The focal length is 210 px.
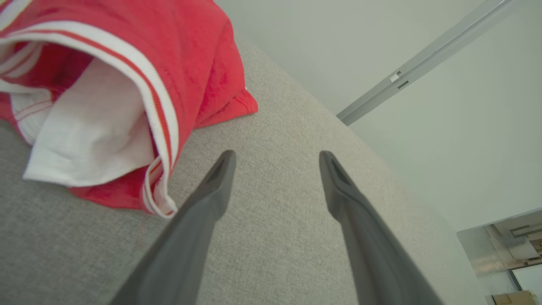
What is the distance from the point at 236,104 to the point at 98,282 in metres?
0.180

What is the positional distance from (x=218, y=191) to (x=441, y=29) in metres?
0.771

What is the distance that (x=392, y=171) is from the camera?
491 mm

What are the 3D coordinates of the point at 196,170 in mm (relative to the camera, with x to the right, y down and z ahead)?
(-63, 22, 172)

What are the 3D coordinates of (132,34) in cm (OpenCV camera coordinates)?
(-5.8, -4.5, 8.2)

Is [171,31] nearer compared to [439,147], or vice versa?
[171,31]

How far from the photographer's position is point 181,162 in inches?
6.61

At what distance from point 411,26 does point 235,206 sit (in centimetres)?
69.5

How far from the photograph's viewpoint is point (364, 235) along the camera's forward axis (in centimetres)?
6.5

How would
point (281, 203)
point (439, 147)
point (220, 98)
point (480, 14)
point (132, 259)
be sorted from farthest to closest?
point (439, 147) → point (480, 14) → point (281, 203) → point (220, 98) → point (132, 259)

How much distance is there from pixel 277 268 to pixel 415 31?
0.714 m

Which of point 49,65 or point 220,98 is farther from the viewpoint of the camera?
point 220,98

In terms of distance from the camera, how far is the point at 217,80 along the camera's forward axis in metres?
0.173

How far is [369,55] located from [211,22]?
63.0cm

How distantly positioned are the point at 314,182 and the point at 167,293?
22.3 centimetres

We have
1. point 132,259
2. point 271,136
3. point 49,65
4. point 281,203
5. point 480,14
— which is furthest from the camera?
point 480,14

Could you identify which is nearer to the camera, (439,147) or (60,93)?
(60,93)

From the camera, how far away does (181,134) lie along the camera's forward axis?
0.360ft

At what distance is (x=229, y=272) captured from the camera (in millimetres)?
152

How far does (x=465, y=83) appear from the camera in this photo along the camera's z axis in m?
0.636

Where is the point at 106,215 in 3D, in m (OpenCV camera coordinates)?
(-0.104, 0.044, 0.124)

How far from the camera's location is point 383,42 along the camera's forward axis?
0.605 meters

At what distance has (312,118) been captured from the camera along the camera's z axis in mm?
357
